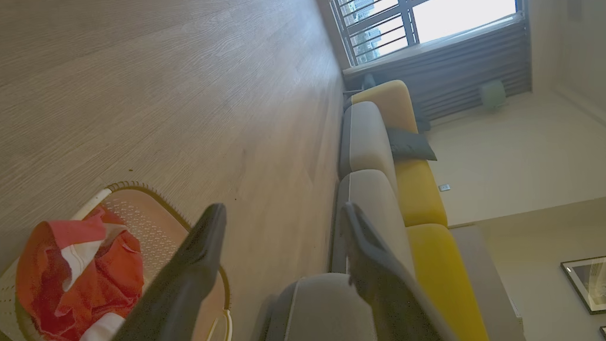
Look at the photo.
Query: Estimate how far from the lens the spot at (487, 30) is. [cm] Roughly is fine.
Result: 364
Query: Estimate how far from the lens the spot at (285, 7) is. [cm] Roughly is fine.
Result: 205
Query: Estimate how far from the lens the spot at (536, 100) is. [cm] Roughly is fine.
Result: 383
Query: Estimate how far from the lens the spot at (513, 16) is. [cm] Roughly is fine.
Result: 376
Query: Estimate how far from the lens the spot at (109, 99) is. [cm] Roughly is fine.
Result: 57
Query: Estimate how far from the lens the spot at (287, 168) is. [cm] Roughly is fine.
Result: 133
